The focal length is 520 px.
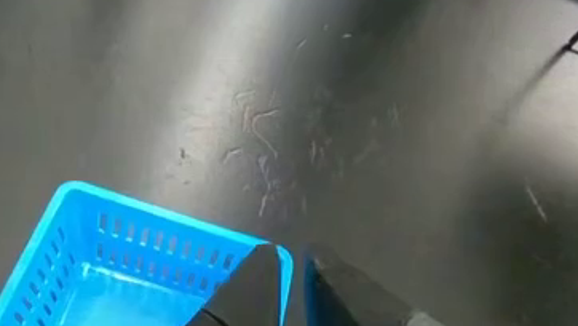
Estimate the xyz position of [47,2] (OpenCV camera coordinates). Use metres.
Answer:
(-0.176, -0.117, 0.373)

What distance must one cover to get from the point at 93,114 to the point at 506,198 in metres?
0.296

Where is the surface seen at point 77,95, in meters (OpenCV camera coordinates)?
(-0.138, -0.044, 0.333)

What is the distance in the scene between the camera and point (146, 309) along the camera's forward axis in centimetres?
26.5

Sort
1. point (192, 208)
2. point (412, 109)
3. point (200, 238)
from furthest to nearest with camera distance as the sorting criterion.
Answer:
1. point (412, 109)
2. point (192, 208)
3. point (200, 238)

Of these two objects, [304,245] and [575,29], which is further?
[575,29]

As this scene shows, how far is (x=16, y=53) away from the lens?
33.9 cm

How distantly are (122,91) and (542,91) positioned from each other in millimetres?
362

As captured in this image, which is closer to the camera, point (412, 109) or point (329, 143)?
point (329, 143)

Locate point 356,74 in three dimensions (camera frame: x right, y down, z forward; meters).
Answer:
(0.053, -0.070, 0.423)

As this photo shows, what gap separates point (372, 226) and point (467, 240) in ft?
0.224

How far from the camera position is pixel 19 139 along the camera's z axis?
0.991 ft

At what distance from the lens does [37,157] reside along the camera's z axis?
0.982 feet

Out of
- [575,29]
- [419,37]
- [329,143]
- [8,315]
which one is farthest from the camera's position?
[575,29]

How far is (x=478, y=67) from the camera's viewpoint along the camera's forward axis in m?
0.475

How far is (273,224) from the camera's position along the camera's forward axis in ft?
1.052

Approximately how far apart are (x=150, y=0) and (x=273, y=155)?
165mm

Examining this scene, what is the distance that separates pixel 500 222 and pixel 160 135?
0.242 metres

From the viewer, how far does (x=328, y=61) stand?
0.422 metres

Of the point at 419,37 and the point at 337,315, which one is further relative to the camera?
the point at 419,37

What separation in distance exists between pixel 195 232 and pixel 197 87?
152 mm

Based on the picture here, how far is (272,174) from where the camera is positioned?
1.121ft

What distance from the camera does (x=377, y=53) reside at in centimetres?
44.6
